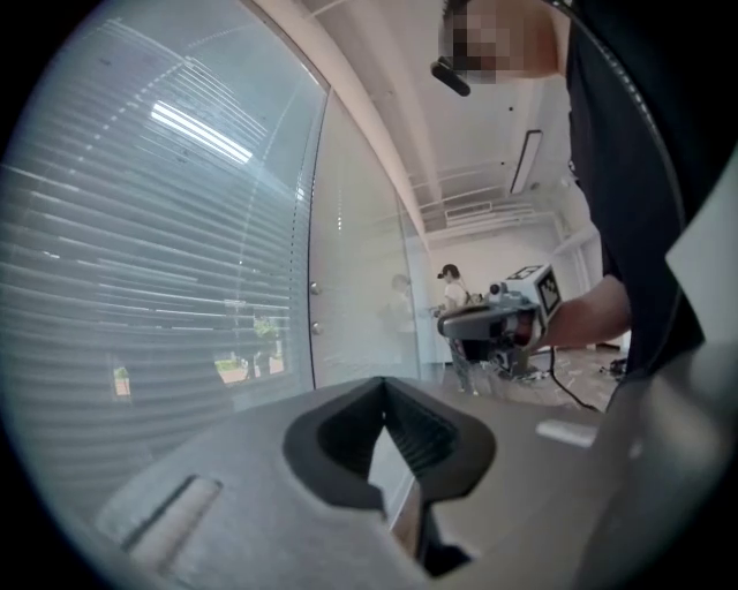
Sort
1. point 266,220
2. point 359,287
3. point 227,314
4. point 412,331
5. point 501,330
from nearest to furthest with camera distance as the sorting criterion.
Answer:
point 501,330 < point 227,314 < point 266,220 < point 359,287 < point 412,331

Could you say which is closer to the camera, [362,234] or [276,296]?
[276,296]

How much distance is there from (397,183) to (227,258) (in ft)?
5.478

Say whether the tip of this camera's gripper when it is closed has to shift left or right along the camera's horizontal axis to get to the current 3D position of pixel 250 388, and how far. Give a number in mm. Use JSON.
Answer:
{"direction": "left", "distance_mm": 232}

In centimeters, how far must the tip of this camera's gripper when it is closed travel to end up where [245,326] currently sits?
28.6

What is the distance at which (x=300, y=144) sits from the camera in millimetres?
424

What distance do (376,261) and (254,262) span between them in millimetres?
594

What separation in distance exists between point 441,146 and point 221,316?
2.724m

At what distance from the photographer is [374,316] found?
72.9 cm

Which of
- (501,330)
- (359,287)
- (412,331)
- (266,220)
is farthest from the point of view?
(412,331)

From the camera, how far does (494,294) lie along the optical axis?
0.237 metres

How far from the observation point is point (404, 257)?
1346 mm

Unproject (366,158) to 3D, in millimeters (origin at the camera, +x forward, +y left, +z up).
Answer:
(875, 49, 791)

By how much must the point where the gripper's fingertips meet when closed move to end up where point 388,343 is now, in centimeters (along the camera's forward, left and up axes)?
(71.4, -5.8, -19.8)

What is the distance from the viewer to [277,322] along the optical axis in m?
0.329

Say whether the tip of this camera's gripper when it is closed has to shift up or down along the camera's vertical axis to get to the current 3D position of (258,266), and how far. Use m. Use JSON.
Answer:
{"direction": "up", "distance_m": 0.105}

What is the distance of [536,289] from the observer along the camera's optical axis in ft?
0.562

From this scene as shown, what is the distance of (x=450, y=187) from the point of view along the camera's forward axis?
2.497 m

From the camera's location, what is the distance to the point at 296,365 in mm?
352

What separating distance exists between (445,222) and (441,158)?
124.4 cm

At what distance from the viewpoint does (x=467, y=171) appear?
2139 millimetres

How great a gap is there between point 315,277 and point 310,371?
9.38 inches

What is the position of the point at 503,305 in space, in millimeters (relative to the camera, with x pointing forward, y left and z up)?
(205, -176, -19)

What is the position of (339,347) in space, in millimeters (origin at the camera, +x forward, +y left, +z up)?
(493, 102, -162)

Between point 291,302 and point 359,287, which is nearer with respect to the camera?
point 291,302

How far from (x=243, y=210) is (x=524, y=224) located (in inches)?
155.94

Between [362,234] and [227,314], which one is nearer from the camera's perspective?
[227,314]
